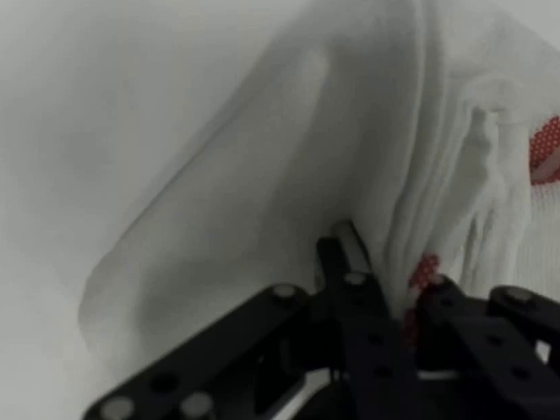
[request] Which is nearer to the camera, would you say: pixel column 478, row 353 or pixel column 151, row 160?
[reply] pixel column 478, row 353
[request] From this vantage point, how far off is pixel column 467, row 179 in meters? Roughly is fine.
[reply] 0.16
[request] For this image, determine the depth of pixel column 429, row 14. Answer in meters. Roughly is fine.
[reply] 0.15
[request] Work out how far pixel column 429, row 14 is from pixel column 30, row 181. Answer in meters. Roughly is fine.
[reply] 0.14
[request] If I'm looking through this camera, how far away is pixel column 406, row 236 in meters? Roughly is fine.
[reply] 0.15
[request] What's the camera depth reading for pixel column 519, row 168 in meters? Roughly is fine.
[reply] 0.17
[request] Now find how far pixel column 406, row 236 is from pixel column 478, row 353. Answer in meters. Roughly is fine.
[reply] 0.06
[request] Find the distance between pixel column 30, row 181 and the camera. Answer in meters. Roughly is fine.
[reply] 0.17
